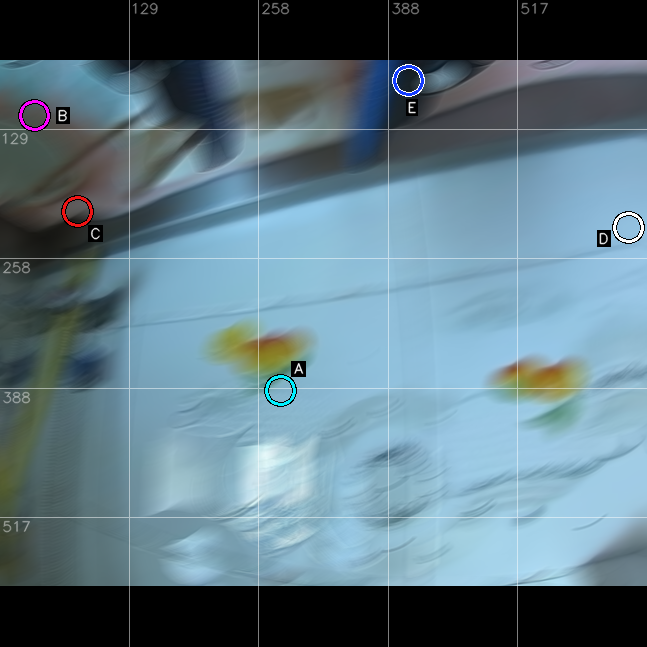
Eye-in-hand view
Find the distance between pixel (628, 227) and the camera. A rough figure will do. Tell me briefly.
Approximately 11 in.
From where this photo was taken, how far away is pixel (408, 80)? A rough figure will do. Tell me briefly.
3 in or so.
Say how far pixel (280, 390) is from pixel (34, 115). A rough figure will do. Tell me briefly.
About 18 in apart.
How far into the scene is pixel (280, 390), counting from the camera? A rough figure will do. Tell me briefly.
14 in, roughly.
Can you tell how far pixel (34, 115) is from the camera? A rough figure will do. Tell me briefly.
15 in, roughly.
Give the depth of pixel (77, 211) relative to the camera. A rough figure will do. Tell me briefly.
Estimated at 20 in.
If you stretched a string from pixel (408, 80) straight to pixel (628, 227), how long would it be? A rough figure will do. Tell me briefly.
Just about 12 in.
